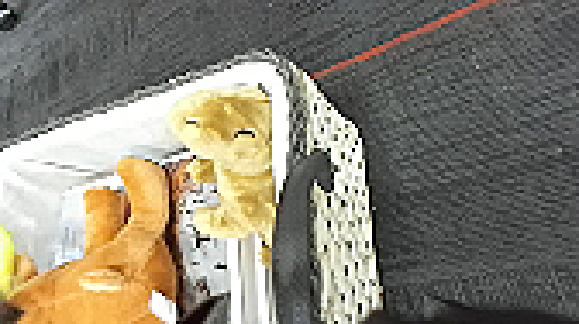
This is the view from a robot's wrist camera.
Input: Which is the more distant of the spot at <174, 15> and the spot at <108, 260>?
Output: The spot at <174, 15>.
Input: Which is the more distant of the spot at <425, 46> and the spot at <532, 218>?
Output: The spot at <425, 46>.
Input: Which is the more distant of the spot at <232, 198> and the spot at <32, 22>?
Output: The spot at <32, 22>.
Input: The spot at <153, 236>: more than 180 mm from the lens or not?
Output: Yes.
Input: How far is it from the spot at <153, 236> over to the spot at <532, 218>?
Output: Approx. 322 mm.
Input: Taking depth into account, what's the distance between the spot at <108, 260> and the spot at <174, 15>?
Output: Approx. 436 mm.
